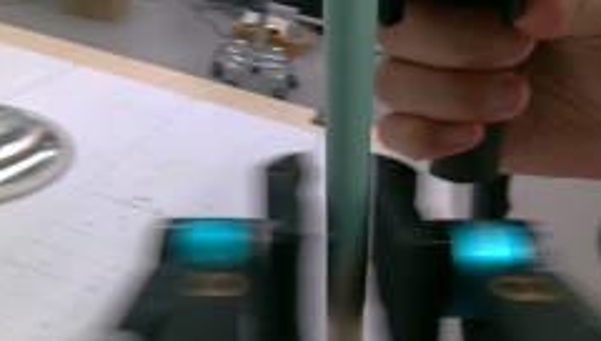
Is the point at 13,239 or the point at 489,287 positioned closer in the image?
the point at 489,287

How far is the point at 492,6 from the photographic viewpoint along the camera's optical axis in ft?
0.502

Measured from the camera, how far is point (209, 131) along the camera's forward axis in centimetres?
46.2

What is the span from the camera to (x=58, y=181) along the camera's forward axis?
350 millimetres

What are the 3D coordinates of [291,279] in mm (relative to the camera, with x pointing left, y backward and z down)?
(1, -82, 17)

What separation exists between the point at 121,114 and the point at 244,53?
6.684 ft

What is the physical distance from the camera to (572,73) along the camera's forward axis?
0.185 meters

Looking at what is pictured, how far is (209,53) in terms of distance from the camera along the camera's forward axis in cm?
261.6

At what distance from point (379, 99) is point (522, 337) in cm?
12.2

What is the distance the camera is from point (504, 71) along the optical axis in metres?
0.162

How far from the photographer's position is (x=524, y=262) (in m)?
0.079

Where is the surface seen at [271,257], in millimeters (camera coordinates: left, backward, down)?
(4, -80, 13)

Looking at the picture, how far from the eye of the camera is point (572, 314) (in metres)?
0.066

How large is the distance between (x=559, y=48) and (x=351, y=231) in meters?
0.128

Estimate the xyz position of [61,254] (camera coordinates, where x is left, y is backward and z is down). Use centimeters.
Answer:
(13.0, -29.1, 4.6)

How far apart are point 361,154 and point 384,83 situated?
9.1 cm

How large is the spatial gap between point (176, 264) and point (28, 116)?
0.379 meters

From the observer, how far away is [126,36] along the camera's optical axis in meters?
2.618

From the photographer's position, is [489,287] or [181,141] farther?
[181,141]

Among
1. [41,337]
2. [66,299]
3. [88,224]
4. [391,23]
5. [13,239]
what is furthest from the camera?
[88,224]

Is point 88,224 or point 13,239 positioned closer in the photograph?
point 13,239

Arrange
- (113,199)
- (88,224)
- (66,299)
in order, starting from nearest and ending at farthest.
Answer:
(66,299) < (88,224) < (113,199)

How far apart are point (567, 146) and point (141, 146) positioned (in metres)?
0.309
